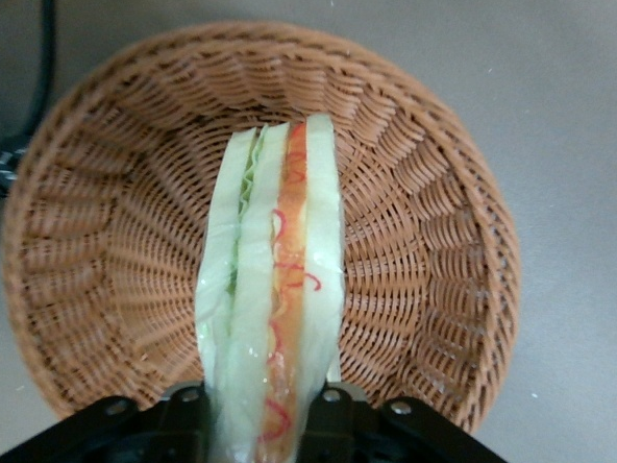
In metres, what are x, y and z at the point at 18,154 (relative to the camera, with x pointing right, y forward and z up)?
(-0.181, 0.247, 0.048)

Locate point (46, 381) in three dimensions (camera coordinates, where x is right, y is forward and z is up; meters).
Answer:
(-0.161, 0.245, -0.092)

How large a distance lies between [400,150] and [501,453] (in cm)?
22.5

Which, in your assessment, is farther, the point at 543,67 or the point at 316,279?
the point at 543,67

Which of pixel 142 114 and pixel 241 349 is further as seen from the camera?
pixel 142 114

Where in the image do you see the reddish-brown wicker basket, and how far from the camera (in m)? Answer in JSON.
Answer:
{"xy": [101, 238], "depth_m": 0.269}

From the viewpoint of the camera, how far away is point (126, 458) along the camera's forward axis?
10.3 centimetres

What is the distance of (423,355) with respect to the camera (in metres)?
0.25

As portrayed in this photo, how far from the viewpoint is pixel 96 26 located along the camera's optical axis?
0.26 metres

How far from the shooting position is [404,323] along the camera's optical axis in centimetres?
25.6

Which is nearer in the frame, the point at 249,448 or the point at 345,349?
the point at 249,448

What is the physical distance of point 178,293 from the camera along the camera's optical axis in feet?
0.89

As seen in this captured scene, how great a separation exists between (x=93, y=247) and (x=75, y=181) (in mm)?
49

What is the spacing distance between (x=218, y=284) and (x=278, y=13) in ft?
0.64

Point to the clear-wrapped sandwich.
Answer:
[275, 290]

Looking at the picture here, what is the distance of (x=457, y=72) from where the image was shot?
0.797ft

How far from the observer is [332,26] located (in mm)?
246

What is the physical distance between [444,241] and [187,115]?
6.73 inches

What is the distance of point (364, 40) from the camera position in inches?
9.64
